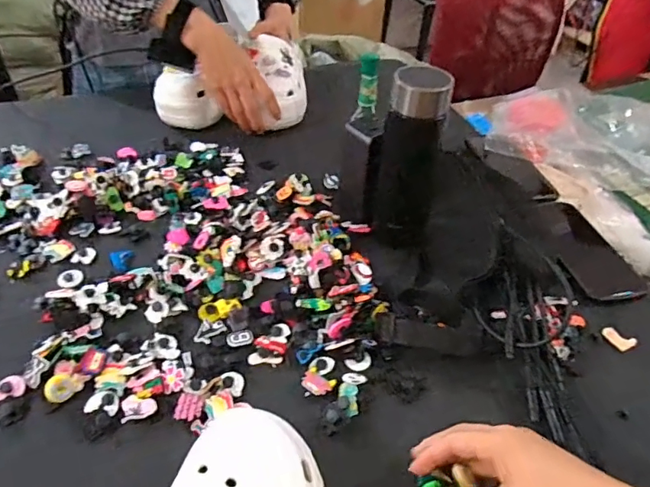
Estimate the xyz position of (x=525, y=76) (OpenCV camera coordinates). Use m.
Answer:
(0.695, -0.581, 1.731)

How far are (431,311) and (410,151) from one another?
0.206 metres

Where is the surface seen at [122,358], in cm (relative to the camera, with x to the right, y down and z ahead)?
(-19.8, 11.2, 46.9)

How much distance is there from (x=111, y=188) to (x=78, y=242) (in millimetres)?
89

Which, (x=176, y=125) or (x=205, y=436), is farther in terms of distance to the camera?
(x=176, y=125)

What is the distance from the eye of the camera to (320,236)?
58.8cm

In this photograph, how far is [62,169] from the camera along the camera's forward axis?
0.680 meters

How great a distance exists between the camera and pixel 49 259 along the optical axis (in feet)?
1.849

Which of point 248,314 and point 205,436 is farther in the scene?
point 248,314

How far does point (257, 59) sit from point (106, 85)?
1.013 feet

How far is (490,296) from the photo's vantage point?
0.511m

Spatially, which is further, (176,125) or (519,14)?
(519,14)

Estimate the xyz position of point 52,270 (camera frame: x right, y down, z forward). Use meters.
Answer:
(-0.316, 0.031, 0.553)

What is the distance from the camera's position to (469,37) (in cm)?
160.6

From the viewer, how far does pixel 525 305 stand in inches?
19.77

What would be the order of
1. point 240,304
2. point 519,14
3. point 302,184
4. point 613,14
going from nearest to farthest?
point 240,304, point 302,184, point 613,14, point 519,14

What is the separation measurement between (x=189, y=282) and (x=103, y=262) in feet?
0.369

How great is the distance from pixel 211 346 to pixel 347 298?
14.7 cm

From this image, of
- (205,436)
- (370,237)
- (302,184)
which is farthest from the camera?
(302,184)

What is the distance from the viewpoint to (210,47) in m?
0.684

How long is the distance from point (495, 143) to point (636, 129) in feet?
1.081

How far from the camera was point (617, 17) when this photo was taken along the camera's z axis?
1.323m

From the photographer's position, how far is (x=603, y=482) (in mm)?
311
